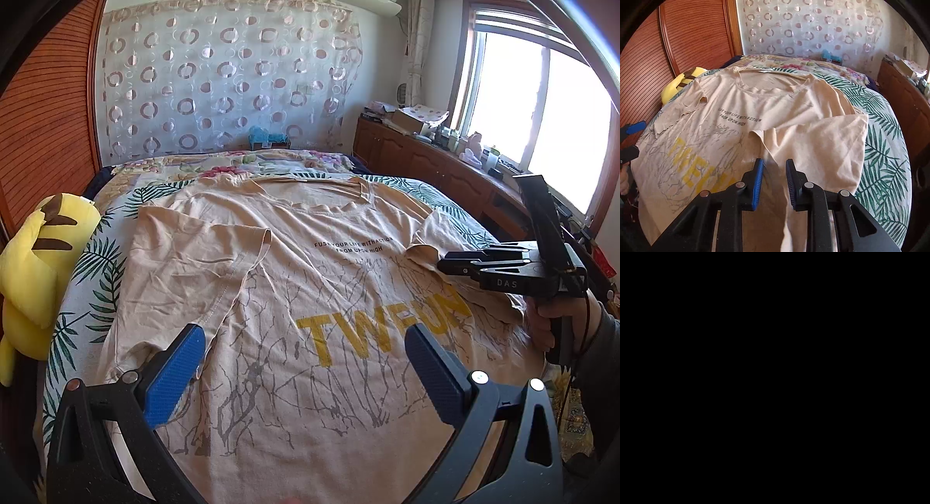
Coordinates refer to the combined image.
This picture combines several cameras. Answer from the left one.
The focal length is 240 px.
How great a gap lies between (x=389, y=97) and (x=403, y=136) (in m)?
0.770

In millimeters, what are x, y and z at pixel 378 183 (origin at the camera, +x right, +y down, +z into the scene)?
(133, -142, 406)

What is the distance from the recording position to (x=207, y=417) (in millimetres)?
117

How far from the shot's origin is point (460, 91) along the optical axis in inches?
49.80

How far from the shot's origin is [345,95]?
1.756 metres

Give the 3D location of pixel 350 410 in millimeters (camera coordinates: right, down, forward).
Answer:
(30, 99, 135)

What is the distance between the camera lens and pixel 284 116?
70.03 inches

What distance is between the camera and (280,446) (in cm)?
11.2

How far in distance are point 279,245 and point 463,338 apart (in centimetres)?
21.2

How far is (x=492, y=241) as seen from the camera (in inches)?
13.97

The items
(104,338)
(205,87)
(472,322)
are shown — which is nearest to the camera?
(104,338)

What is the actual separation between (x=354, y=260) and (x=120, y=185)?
1013mm

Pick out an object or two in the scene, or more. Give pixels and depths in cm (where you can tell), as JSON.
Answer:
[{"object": "beige T-shirt", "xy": [310, 279], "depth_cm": 22.3}, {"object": "sheer curtain", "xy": [228, 82], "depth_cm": 142.9}, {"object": "yellow plush toy", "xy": [43, 256]}, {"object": "wooden cabinet", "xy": [434, 170], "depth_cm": 135.6}]

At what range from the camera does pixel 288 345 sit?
0.170 metres

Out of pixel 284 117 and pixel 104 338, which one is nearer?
pixel 104 338

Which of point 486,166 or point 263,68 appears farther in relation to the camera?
point 263,68

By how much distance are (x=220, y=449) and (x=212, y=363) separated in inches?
2.40

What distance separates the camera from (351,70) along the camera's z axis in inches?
63.14
